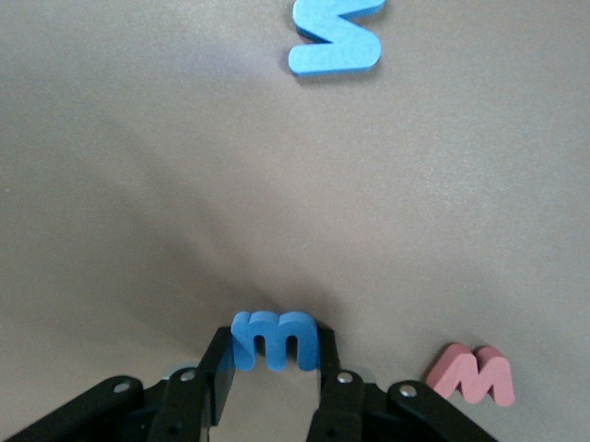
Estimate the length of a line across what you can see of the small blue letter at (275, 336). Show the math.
Physical size ≈ 2.5 cm
Opposite edges: (275, 313), (275, 370)
Size in pixels = 370 − 313 = 57 px
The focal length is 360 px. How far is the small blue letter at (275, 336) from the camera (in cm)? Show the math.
Distance = focal length × physical size ÷ size in pixels = 360 × 2.5 ÷ 57 = 15.8 cm
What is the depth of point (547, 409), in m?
0.162
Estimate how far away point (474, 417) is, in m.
0.164
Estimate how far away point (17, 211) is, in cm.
14.3
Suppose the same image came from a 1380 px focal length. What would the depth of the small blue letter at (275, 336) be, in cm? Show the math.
Distance = focal length × physical size ÷ size in pixels = 1380 × 2.5 ÷ 57 = 60.5 cm
